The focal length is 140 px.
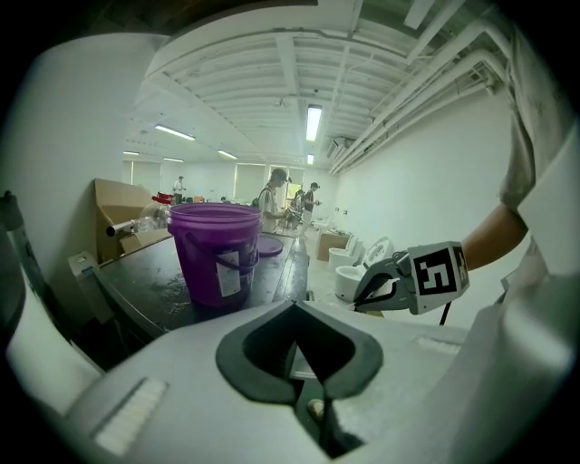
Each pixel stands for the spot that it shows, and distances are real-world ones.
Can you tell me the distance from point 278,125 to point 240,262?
332.6cm

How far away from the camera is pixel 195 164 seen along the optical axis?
3.819m

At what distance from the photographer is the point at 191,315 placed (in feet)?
0.577

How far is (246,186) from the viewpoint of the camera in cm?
416.3

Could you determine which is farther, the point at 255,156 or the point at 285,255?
the point at 255,156

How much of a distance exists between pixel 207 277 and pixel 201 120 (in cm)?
371.0

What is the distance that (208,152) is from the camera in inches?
148.15

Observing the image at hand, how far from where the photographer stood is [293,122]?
7.648ft

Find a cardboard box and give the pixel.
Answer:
[118,207]

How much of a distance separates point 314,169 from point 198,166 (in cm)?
389.1

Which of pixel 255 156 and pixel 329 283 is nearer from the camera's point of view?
pixel 329 283

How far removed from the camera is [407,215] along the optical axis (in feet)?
4.530

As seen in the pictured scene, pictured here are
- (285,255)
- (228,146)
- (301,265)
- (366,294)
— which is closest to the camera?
(366,294)

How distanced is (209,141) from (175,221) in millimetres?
4809

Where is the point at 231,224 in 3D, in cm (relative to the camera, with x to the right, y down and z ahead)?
(-7.8, -1.2, 17.1)

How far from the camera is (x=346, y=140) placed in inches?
102.64

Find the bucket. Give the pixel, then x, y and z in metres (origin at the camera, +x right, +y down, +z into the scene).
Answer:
(218, 255), at (-0.097, 0.029, 0.171)

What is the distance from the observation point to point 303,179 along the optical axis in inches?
169.08

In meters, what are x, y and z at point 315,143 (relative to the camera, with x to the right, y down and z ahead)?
(0.626, -2.256, 3.027)
